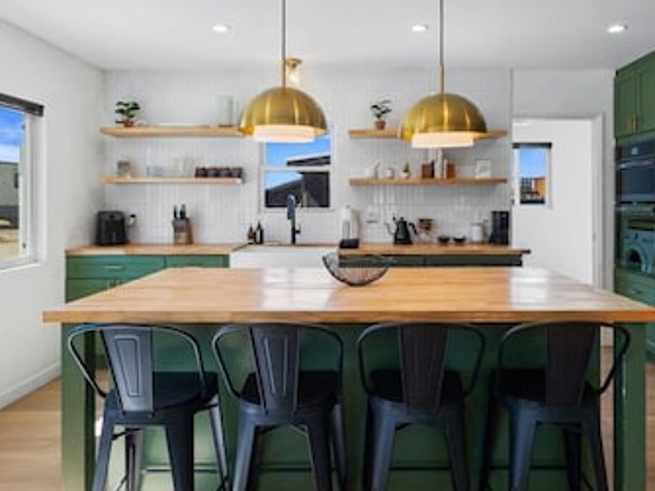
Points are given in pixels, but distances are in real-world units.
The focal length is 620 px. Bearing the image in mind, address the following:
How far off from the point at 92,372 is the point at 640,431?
2.01 m

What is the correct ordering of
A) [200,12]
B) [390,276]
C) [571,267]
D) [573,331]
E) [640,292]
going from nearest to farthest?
[573,331]
[390,276]
[200,12]
[640,292]
[571,267]

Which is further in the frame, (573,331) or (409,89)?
(409,89)

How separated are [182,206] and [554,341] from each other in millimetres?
4151

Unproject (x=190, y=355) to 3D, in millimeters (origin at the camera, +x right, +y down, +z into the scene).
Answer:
(-553, 440, 2613)

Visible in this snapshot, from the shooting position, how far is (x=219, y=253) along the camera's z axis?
500cm

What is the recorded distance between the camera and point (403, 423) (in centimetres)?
213

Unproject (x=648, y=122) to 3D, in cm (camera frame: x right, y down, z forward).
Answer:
(254, -98, 467)

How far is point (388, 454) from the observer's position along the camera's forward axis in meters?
2.15

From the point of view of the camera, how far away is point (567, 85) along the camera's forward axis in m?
5.26

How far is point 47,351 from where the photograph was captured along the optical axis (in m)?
4.61

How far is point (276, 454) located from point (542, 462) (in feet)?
3.57

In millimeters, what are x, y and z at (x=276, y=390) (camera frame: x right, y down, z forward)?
(-164, 476, 2120)

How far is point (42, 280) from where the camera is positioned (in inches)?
180

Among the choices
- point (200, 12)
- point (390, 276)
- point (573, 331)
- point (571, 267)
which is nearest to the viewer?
point (573, 331)

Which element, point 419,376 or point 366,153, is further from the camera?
point 366,153

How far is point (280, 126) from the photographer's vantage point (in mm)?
2745

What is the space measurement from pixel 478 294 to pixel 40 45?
12.0ft

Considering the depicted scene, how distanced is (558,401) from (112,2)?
10.4 ft

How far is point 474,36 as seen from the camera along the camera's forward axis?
4.20 meters

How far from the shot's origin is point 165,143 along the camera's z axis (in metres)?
5.58

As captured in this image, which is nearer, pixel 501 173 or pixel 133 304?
pixel 133 304

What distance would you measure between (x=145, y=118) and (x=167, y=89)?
33 cm
